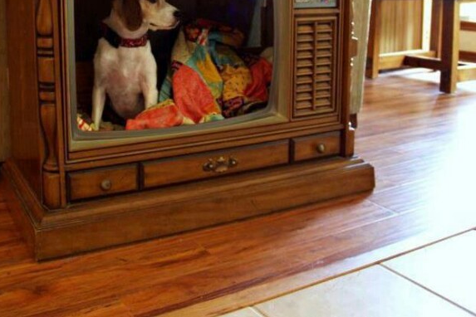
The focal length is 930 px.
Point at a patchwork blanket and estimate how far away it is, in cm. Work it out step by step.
Location: (208, 79)
Opposite edges: (128, 129), (262, 57)
Size in the image = √((262 − 128)² + (129 − 57)²) = 152 px
True size ≈ 45.0 cm
Distance = focal length × true size ÷ size in the image = 930 × 45.0 ÷ 152 = 275.3 cm
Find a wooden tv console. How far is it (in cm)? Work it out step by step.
Location: (178, 163)
Opposite edges: (12, 106), (347, 80)
Size in the image = √((347 − 12)² + (106 − 80)²) = 336 px
True size ≈ 90.6 cm
Distance = focal length × true size ÷ size in the image = 930 × 90.6 ÷ 336 = 250.8 cm
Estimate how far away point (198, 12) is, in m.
2.80
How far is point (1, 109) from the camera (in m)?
2.69
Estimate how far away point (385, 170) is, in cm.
285.2
